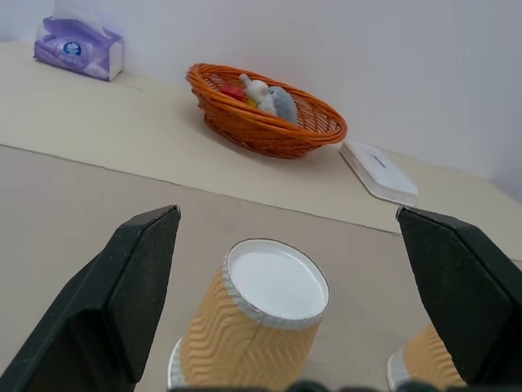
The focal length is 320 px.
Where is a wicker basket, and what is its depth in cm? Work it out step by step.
Pixel: (253, 128)
Endpoints: (192, 91), (339, 141)
Apparent size = sqrt((339 - 192)**2 + (141 - 91)**2) = 155 px
Actual size ~ 23.8 cm
Depth = focal length * actual size / apparent size = 320 * 23.8 / 155 = 49.1 cm
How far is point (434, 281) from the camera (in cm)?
8.1
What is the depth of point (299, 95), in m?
0.665
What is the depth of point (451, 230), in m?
0.076
